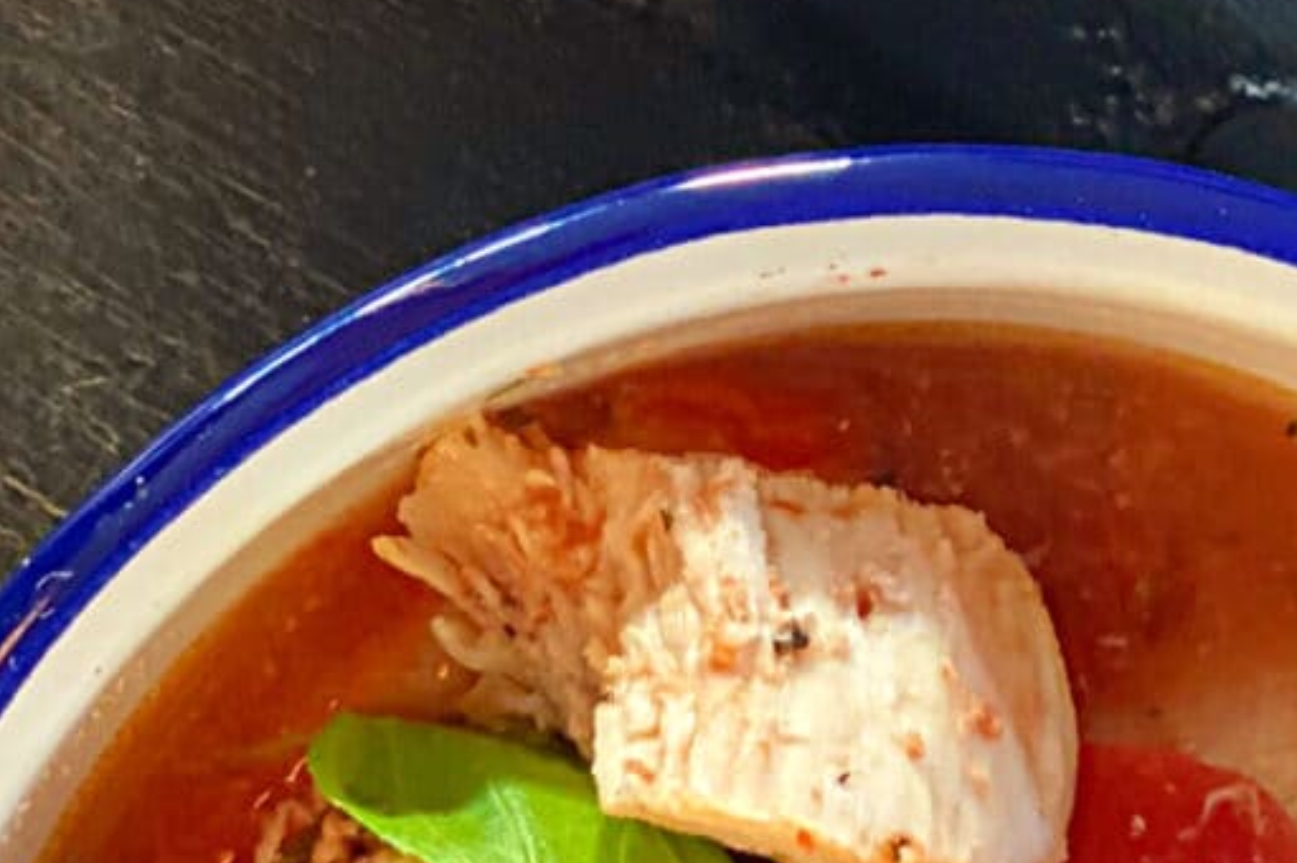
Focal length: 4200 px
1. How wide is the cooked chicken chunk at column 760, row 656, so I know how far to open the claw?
roughly 2.1 centimetres
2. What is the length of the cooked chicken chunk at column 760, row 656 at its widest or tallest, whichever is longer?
roughly 4.0 centimetres
